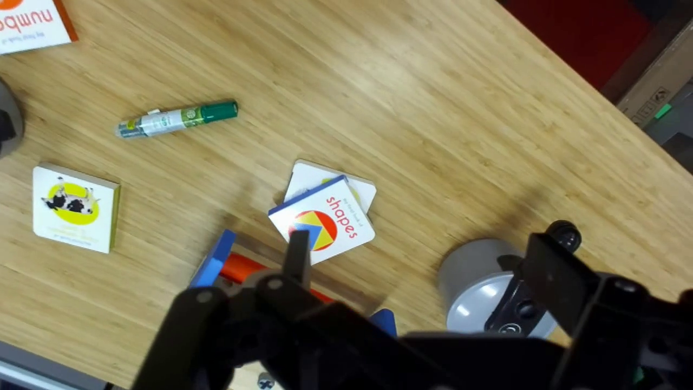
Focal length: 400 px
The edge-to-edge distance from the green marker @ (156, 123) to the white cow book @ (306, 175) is 84 millimetres.
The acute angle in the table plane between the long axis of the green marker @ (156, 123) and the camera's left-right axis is 12°.
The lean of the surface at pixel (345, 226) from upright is 89°.
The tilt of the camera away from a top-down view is 28°.
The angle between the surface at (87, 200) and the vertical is 87°.
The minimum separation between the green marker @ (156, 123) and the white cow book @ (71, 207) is 69 millimetres.
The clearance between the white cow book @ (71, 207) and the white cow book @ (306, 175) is 197 millimetres.
